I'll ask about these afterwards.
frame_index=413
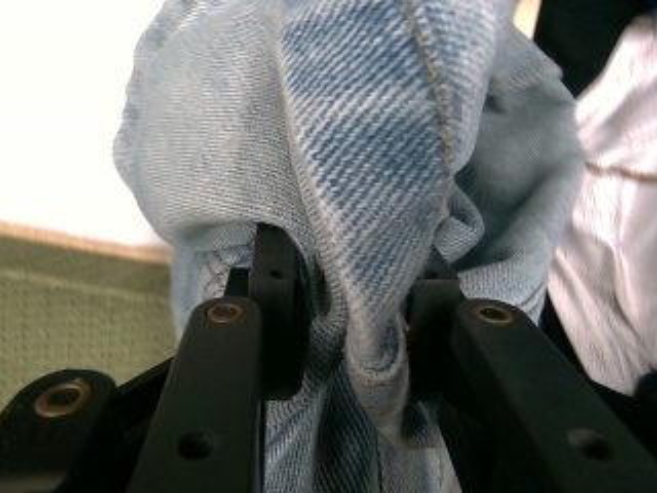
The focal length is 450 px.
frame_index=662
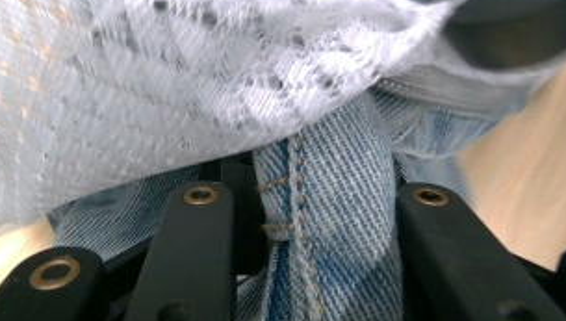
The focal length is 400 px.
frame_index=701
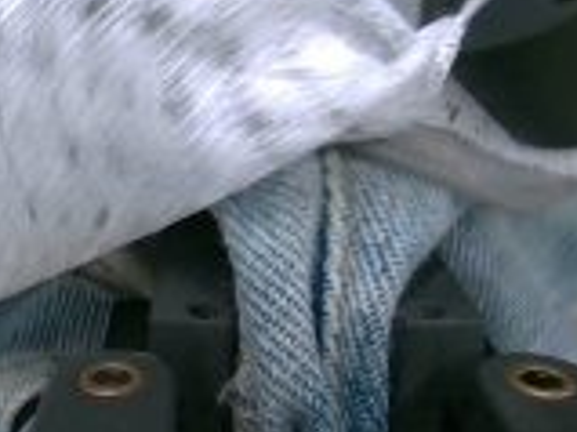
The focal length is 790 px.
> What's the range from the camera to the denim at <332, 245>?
Depth: 8.4cm.
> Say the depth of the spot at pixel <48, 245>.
Maybe 10.0cm.
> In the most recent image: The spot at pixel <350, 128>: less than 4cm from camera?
nope
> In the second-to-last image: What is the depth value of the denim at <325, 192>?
That's 7.4cm.
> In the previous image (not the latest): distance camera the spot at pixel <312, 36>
Maybe 7.2cm.
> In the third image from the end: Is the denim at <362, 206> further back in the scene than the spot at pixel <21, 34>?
nope
